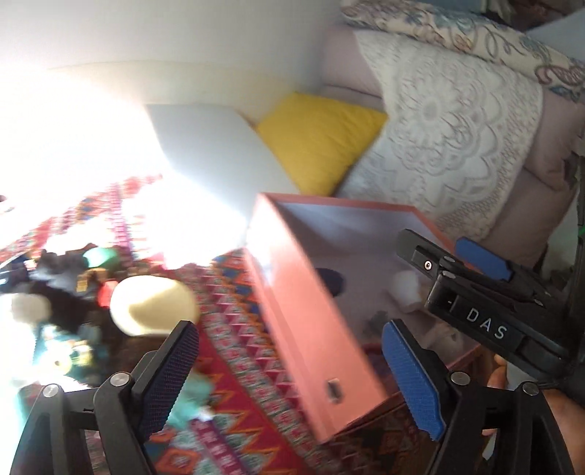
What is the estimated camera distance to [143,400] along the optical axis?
0.167ft

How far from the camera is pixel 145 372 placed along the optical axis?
0.062 m

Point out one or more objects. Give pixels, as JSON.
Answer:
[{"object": "orange box", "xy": [292, 292]}, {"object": "red patterned cloth", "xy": [234, 365]}]
